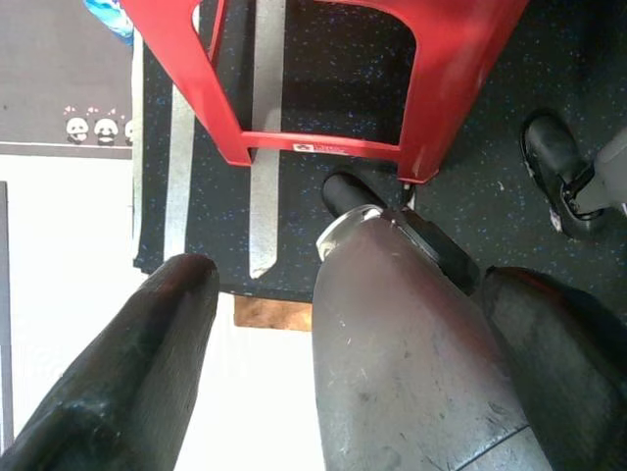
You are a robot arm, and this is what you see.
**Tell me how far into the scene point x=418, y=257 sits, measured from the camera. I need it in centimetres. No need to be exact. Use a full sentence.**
The range from the camera to point x=418, y=257 is 17 cm.

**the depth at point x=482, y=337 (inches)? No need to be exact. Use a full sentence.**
The camera sees point x=482, y=337 at a depth of 4 in.

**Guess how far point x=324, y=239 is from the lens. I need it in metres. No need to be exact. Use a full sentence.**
The camera sees point x=324, y=239 at a depth of 0.29 m.

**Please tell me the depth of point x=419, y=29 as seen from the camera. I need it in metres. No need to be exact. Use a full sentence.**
In this image, the depth of point x=419, y=29 is roughly 0.25 m.

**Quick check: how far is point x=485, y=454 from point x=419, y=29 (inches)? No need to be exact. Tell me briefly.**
Straight-line distance, point x=485, y=454 to point x=419, y=29: 10 in.

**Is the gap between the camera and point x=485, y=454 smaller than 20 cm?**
yep

